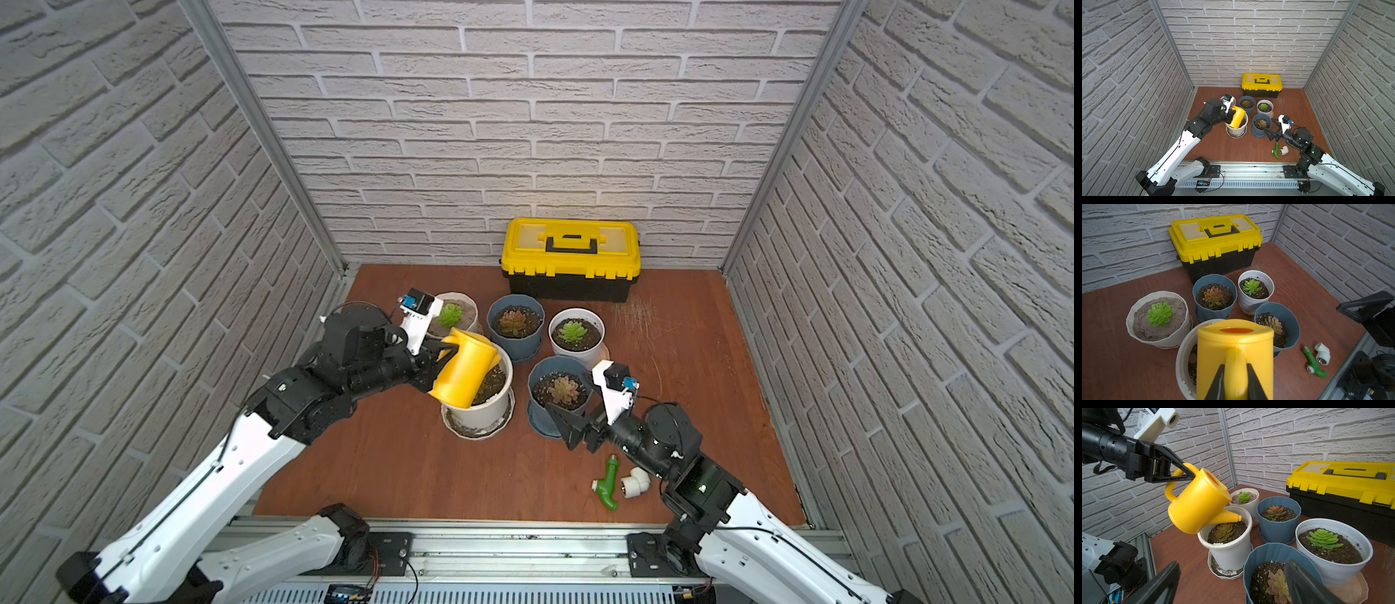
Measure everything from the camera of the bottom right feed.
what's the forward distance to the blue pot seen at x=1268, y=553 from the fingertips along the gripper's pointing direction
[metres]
0.130 metres
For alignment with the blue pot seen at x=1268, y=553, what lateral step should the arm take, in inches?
right by 3.4 inches
